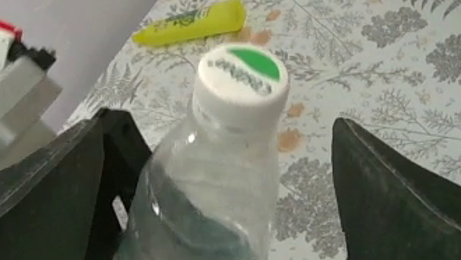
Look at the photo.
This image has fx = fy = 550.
[request] Tell me how much farther the gripper must advance to line up with the whitish bottle cap located at 240,90.
[reply] 1.1 in
[request] Estimate how far the whitish bottle cap located at 240,90 sits to the left or right of the gripper tips.
[reply] Right 0.3 in
